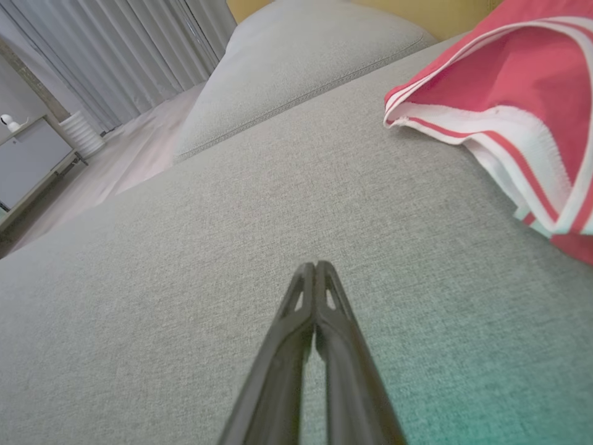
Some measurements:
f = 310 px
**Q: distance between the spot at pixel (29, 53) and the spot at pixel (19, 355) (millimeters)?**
3952 millimeters

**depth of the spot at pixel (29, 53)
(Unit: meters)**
2.974 meters.

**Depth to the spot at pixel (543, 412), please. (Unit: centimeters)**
8.8 centimeters.

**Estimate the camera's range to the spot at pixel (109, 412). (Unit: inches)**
Looks like 6.1 inches.

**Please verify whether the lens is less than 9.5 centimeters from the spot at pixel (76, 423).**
no

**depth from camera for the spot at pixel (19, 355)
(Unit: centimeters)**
Maybe 22.6 centimeters.

